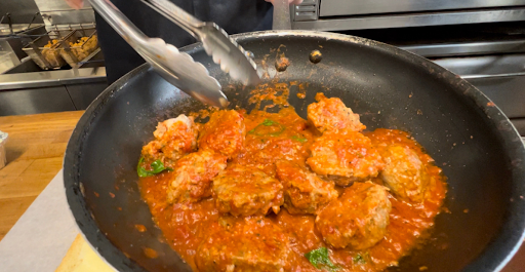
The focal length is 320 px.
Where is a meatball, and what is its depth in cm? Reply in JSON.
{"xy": [345, 157], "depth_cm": 23.7}
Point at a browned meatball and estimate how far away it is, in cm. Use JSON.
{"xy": [356, 217], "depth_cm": 20.2}
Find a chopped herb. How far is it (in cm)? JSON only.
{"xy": [154, 169], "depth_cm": 24.2}
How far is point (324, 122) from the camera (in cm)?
26.4
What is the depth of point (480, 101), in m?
0.213
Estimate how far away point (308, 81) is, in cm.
30.5
